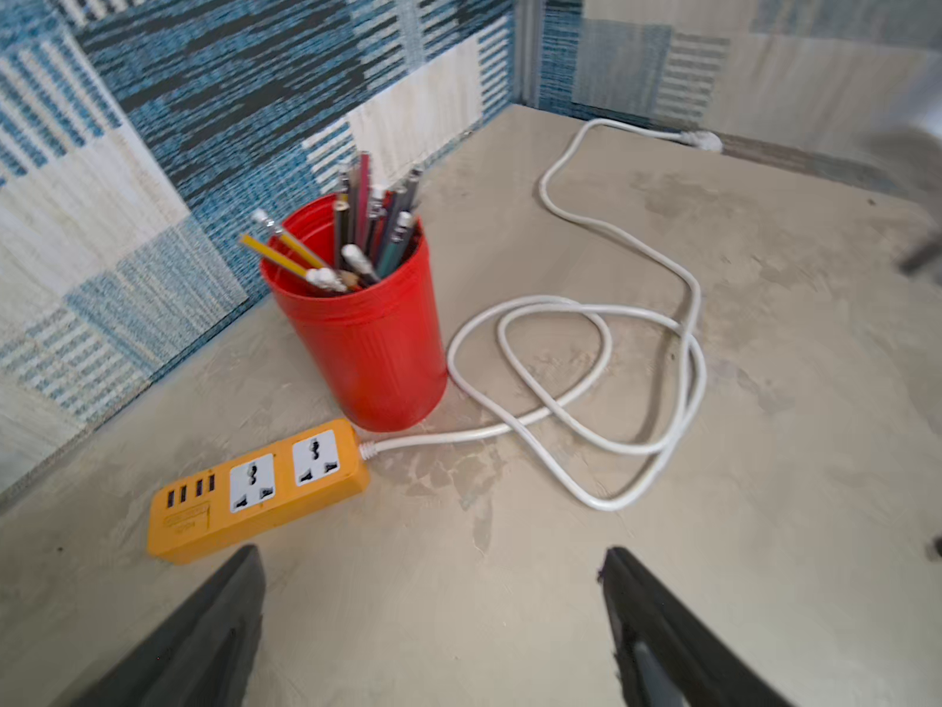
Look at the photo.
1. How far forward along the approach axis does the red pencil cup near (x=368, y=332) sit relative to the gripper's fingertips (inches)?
6.2 inches
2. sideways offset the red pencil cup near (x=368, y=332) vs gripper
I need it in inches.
left 1.7 inches
